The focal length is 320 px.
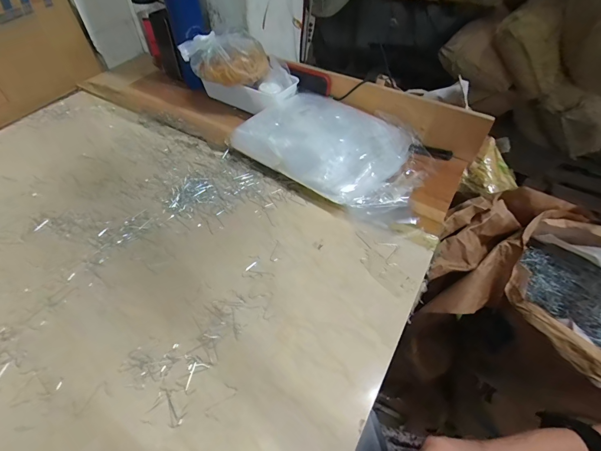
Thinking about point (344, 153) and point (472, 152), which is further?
point (472, 152)

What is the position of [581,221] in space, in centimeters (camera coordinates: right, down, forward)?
(47.8, -0.6, 54.4)

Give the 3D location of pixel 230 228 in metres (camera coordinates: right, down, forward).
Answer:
(-0.102, 0.004, 0.466)

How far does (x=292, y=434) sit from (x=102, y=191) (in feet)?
1.45

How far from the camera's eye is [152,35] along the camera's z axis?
0.68 meters

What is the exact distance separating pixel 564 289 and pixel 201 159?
2.025ft

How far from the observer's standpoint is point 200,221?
471mm

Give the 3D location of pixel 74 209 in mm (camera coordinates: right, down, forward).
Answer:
(-339, -24, 479)

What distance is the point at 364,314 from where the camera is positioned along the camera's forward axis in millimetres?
391

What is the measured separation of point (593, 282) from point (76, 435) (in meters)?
0.69

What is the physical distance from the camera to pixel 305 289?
1.341ft

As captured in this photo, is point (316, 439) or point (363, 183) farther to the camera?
point (363, 183)

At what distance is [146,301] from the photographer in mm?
389

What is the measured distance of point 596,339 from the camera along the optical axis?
48.0 cm

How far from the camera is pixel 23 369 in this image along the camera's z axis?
0.34 metres

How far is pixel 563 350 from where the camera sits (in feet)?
1.46

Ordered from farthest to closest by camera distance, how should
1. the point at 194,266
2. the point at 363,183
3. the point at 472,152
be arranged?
the point at 472,152 > the point at 363,183 > the point at 194,266

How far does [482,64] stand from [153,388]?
64.81 inches

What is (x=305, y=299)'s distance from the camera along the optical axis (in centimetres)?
39.9

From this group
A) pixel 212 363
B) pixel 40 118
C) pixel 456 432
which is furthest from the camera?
pixel 456 432

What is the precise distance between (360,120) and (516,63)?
1067 mm

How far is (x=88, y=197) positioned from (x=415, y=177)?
52.0cm

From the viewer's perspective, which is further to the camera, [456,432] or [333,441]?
[456,432]
